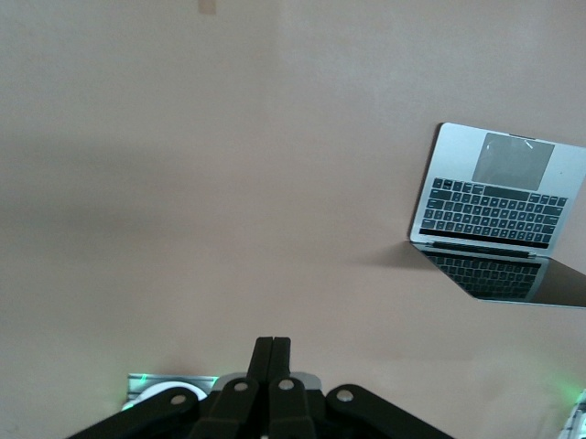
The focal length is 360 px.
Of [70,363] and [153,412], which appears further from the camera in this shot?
[70,363]

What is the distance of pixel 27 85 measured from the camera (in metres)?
0.48

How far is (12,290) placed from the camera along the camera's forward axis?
1.895ft

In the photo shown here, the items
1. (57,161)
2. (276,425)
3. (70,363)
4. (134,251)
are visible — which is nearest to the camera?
(276,425)

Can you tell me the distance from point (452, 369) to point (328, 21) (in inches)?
28.23

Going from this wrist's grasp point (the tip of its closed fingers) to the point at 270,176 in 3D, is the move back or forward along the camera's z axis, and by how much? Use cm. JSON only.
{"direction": "forward", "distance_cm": 40.3}

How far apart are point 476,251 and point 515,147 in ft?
0.64

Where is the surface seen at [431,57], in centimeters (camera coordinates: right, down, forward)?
(20.7, -25.4, 53.6)

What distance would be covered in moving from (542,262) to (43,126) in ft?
2.83

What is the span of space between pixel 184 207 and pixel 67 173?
6.93 inches

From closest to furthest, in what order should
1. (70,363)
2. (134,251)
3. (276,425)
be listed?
1. (276,425)
2. (134,251)
3. (70,363)

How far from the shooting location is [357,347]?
70.8 cm

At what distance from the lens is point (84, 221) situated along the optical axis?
55.5cm

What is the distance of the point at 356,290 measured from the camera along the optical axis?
661 mm

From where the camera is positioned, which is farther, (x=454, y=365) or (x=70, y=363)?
(x=454, y=365)

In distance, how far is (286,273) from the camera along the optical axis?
0.63 metres

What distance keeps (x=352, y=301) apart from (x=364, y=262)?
8.3 cm

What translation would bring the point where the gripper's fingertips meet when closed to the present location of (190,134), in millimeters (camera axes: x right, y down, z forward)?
(-147, -196, 367)

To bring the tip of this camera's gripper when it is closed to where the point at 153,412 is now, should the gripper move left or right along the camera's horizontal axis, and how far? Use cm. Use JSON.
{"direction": "left", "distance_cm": 3.1}

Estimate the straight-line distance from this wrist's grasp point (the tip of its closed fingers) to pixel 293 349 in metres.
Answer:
0.56

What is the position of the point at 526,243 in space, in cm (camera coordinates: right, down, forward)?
(43.9, 3.8, 66.9)

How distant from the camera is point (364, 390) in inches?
4.37

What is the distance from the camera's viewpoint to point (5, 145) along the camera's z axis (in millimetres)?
504

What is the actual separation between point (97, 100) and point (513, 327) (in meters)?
0.87

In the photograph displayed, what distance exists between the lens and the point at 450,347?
2.423 ft

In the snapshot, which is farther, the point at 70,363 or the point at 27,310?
the point at 70,363

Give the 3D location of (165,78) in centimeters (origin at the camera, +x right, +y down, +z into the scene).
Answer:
(-18.5, -20.7, 50.0)
